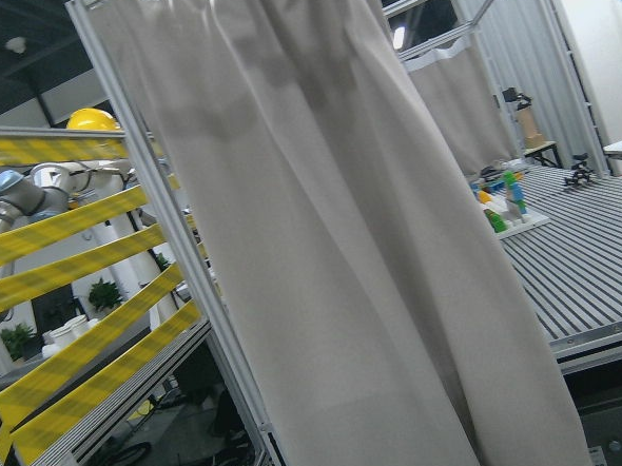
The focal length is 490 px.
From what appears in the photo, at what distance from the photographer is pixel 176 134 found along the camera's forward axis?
90.5 cm

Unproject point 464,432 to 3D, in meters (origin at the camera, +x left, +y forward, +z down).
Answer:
(-0.268, 0.849, 0.350)

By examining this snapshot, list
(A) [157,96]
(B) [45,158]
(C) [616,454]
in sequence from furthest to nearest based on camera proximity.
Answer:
1. (B) [45,158]
2. (C) [616,454]
3. (A) [157,96]

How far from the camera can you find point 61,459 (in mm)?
1263

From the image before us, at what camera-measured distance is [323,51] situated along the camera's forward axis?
85.7 centimetres

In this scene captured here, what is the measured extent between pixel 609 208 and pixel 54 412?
1695mm

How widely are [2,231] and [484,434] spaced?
1540 mm

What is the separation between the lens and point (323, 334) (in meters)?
0.949

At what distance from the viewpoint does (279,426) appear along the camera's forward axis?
3.116 feet

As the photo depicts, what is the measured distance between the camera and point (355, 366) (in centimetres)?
94.1

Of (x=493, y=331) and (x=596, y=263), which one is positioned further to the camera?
(x=596, y=263)

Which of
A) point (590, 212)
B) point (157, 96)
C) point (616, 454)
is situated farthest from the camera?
point (590, 212)

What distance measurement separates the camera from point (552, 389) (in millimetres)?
807

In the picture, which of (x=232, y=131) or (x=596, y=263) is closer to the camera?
(x=232, y=131)

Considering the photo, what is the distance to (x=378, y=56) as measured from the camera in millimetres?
790

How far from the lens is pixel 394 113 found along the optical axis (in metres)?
0.797

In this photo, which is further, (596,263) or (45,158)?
(45,158)

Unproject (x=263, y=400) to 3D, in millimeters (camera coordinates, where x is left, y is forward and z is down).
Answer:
(94, 952, 327)

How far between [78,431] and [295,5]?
1.257 m

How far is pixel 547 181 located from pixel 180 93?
5.961 ft

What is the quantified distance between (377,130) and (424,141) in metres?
0.092

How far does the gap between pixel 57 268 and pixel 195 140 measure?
890 mm

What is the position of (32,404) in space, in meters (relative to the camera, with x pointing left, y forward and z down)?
(0.723, 1.265, 0.445)
